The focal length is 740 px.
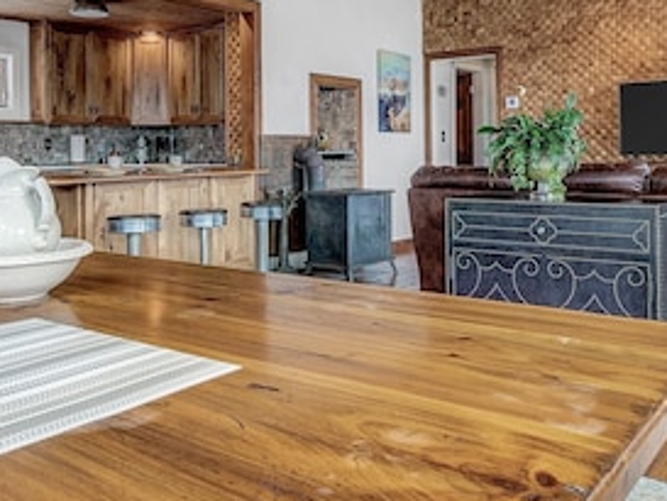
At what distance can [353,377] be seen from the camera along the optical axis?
3.10 feet

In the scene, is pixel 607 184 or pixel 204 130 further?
pixel 204 130

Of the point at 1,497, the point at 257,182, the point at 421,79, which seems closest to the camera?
the point at 1,497

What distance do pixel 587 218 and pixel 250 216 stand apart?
6.86ft

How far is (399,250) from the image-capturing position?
743 centimetres

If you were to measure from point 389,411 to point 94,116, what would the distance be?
682 centimetres

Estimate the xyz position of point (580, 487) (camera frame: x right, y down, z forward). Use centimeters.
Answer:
(20, 19, 65)

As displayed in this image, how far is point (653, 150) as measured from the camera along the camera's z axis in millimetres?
6632

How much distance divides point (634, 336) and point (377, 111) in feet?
20.0

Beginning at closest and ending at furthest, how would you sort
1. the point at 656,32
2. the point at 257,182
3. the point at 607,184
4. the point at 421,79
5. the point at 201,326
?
1. the point at 201,326
2. the point at 607,184
3. the point at 257,182
4. the point at 656,32
5. the point at 421,79

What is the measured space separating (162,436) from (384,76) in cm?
669

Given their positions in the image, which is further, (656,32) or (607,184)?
(656,32)

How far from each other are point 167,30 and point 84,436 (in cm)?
670

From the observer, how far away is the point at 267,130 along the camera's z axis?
5.64 meters

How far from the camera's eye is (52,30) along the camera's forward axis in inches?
259

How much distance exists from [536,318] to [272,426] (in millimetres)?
617

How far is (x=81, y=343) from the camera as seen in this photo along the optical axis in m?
1.09

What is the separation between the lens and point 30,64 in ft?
21.4

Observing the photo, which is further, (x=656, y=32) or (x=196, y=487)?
(x=656, y=32)

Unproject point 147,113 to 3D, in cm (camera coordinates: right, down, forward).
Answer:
(-183, -135, 710)

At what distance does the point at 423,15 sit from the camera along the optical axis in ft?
25.2

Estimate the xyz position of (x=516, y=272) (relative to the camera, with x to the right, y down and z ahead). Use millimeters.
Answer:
(886, 91, 3701)

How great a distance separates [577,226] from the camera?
3.46 meters
